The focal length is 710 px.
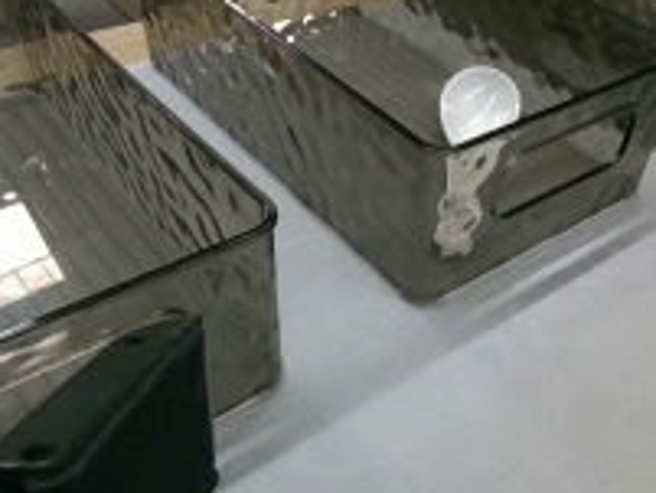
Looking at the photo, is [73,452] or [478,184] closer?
[73,452]

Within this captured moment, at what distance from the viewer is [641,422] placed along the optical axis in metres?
0.242

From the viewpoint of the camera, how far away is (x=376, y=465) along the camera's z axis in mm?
233

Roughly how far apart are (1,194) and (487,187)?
0.221 m

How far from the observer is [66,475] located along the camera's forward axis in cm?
6.4

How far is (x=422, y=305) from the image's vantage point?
290 millimetres

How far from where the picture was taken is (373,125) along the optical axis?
0.855 feet

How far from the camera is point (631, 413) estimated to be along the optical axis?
24.6 centimetres

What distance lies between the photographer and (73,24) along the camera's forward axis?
0.304 metres

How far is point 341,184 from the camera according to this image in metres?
0.300

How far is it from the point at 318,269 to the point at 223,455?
0.096 metres

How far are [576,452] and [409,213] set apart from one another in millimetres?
105

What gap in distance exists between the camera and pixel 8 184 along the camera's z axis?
0.350 meters

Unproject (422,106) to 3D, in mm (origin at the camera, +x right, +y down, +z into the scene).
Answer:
(55, -79, 407)

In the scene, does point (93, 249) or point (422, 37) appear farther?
point (422, 37)

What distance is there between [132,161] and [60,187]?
0.176ft

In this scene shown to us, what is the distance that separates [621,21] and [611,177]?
73 millimetres

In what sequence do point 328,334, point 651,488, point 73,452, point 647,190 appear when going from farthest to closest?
1. point 647,190
2. point 328,334
3. point 651,488
4. point 73,452

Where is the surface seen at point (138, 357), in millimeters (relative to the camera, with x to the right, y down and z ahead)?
(-22, 13, 85)

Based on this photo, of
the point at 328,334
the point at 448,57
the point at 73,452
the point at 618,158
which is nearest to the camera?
the point at 73,452

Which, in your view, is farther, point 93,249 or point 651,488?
point 93,249

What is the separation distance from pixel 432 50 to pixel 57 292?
0.272 meters

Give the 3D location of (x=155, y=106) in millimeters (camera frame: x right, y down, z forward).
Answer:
(-58, -48, 260)
